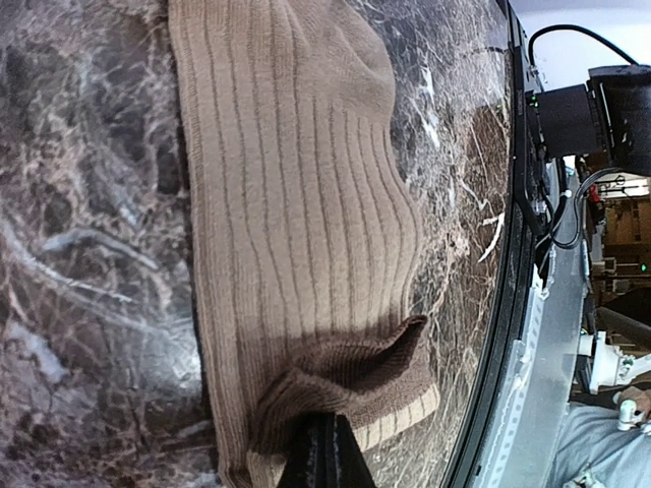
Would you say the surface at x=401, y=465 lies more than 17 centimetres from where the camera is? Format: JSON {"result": false}
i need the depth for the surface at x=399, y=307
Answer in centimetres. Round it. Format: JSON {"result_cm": 12}
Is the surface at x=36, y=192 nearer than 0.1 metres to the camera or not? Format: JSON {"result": true}
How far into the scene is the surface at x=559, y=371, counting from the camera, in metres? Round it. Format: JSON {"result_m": 0.37}
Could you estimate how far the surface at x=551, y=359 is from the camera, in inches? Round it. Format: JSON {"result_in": 13}
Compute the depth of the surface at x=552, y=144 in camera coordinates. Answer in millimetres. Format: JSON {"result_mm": 247}
